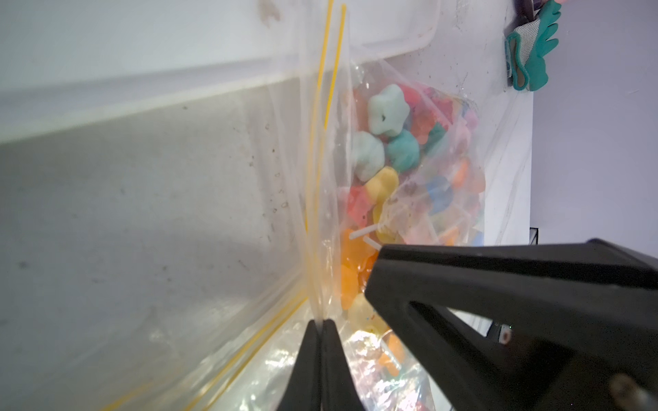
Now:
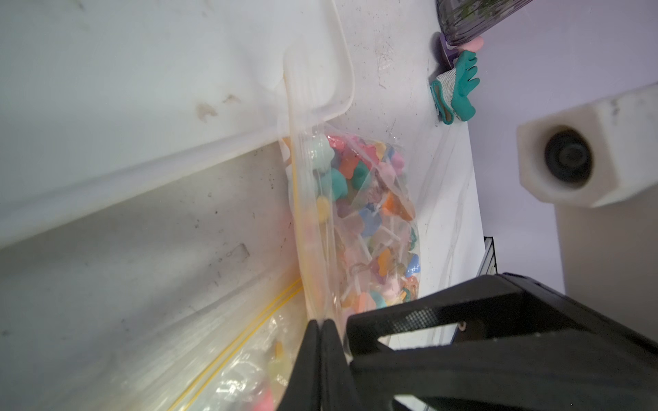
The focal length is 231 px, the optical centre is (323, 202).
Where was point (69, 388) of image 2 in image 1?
[103, 340]
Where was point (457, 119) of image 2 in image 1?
[528, 86]
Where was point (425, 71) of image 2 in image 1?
[502, 19]
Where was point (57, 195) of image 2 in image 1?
[84, 88]
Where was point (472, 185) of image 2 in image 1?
[527, 168]
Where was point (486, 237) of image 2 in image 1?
[532, 228]
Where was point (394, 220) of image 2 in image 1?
[464, 194]
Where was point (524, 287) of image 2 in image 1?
moved
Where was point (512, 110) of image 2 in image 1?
[594, 81]
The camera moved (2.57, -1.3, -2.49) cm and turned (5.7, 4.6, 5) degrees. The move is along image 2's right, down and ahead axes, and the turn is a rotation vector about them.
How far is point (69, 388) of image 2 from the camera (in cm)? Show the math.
In image 1: (103, 340)
Lens distortion: small, but non-square pixels can throw off triangulation
Estimated depth ≈ 8.1 cm
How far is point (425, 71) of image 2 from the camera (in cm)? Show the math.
In image 1: (502, 19)
Lens distortion: small, but non-square pixels can throw off triangulation
Estimated depth ≈ 33.9 cm
